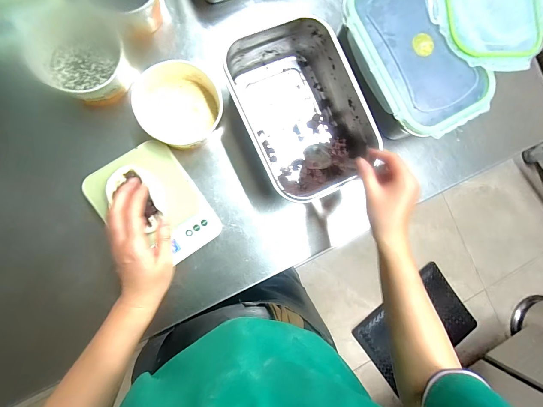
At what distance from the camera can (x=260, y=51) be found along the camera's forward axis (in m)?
0.473

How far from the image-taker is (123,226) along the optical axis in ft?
1.063

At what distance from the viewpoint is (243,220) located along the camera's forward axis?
49.4cm

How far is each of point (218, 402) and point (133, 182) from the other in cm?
26.3

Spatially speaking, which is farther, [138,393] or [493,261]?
[493,261]

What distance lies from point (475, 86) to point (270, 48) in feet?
1.193

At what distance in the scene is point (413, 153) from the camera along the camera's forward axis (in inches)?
22.08

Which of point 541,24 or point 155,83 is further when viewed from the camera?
point 541,24

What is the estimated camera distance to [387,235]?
363 mm

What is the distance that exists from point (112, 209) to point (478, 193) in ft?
6.134

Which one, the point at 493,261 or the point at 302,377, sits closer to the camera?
the point at 302,377

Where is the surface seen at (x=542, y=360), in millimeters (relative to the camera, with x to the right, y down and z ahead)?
(1121, 651, 1130)

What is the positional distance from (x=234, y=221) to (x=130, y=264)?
202 millimetres

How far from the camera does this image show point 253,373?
238 mm

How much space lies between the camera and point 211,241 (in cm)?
48.2

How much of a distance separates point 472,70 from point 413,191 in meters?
0.293

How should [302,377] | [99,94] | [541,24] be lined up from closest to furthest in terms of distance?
[302,377] → [99,94] → [541,24]

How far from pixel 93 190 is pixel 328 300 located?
1.211 meters

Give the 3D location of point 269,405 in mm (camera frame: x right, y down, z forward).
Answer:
(-1, 149, 201)

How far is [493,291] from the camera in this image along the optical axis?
1.574 m

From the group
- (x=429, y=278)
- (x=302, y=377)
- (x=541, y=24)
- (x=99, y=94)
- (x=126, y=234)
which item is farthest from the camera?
(x=429, y=278)

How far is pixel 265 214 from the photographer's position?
19.57 inches

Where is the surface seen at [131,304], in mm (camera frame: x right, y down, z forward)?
(-169, 122, 329)
